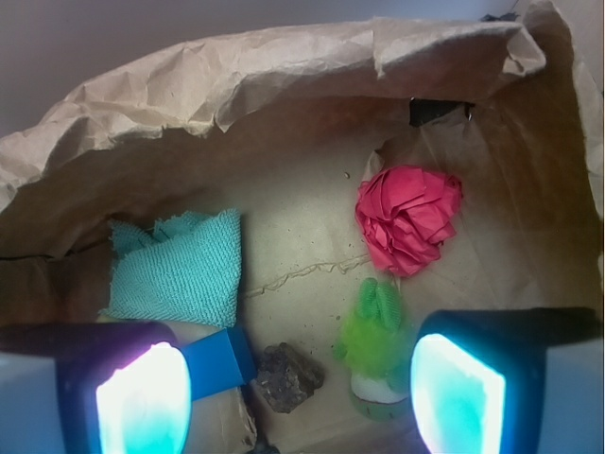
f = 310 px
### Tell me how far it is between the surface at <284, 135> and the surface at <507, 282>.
0.161 m

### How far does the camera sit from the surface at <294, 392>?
0.169 m

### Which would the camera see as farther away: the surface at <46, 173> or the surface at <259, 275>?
the surface at <259, 275>

